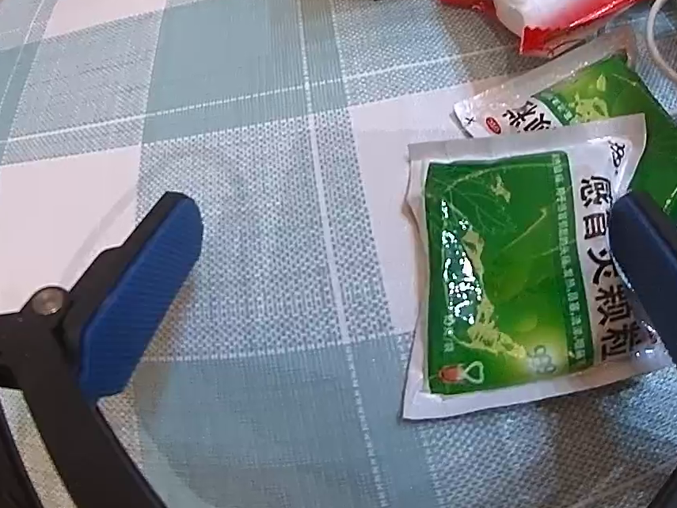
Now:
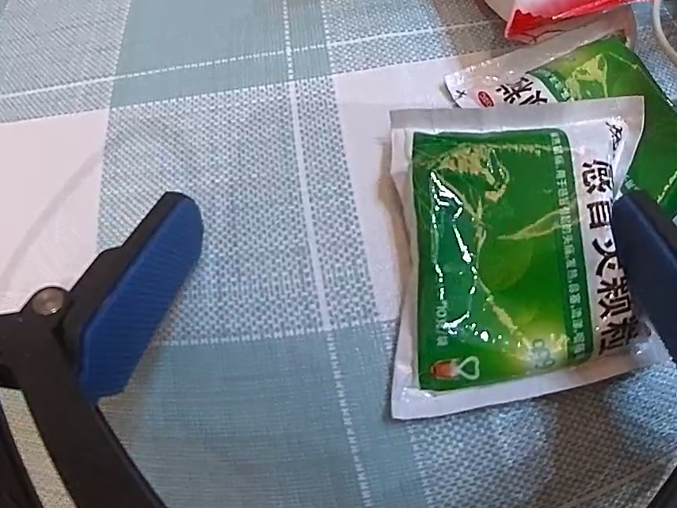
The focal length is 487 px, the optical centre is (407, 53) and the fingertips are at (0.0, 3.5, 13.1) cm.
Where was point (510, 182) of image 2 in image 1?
[512, 199]
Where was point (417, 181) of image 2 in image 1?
[429, 205]
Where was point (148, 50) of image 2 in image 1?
[175, 89]
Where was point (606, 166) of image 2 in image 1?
[604, 181]
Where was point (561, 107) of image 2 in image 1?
[565, 130]
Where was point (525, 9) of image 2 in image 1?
[534, 24]
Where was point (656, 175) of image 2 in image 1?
[658, 188]
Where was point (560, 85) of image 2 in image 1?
[563, 107]
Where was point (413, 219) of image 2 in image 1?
[426, 241]
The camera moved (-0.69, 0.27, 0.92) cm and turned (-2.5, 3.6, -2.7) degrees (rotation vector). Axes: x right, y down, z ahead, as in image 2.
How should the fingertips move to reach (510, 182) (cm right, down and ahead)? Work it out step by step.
Match in image 1: (512, 199)
Lens distortion: small
Without the rotation = (512, 199) rotated by (2.5, -3.6, 2.7) degrees = (473, 179)
Parallax in x = 473 − 510 = -37 px
Pixels from centre = 473 − 407 = 66 px
Depth = (focal length × move right − pixels from centre × move ahead) / parallax = (487 × (-0.69) − 66 × 0.92) / (-37) = (-336.03 − 60.72) / (-37) = -396.75 / (-37) = 10.7 cm
Right of the camera ≈ 2.4 cm
Down from the camera ≈ 2.9 cm
From the fingertips = (right, down, depth) − fingertips = (2.4, 2.9, 10.7) − (0.0, 3.5, 13.1) = (2.4, -0.6, -2.4) cm
Would the fingertips close on that exact spot? maybe
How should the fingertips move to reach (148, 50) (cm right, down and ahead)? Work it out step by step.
Match in image 1: (175, 89)
Lens distortion: too large to triangulate
Depth ≈ 15.4 cm
Right of the camera ≈ -9.1 cm
Down from the camera ≈ -0.1 cm
From the fingertips = (right, down, depth) − fingertips = (-9.1, -0.1, 15.4) − (0.0, 3.5, 13.1) = (-9.1, -3.6, 2.3) cm
Would the fingertips close on that exact spot? no
